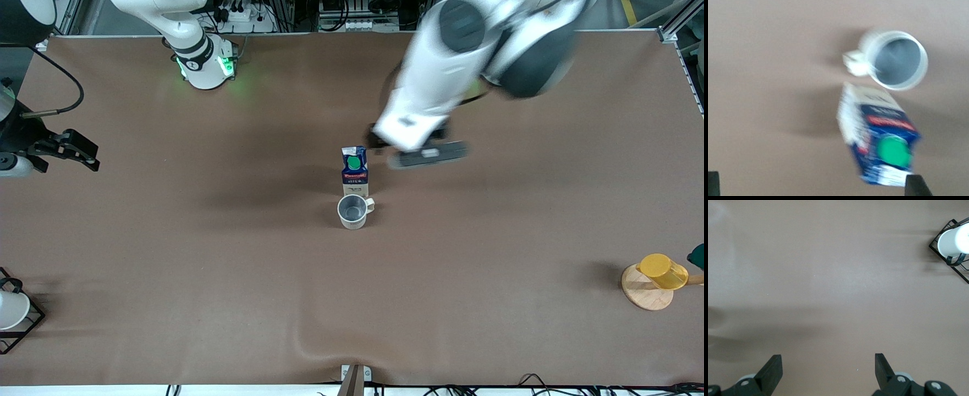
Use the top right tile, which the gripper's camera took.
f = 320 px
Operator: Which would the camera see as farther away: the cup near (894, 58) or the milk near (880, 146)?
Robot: The cup.
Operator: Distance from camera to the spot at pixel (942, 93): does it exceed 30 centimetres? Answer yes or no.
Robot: Yes.
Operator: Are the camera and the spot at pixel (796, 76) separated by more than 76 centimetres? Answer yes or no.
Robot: No.
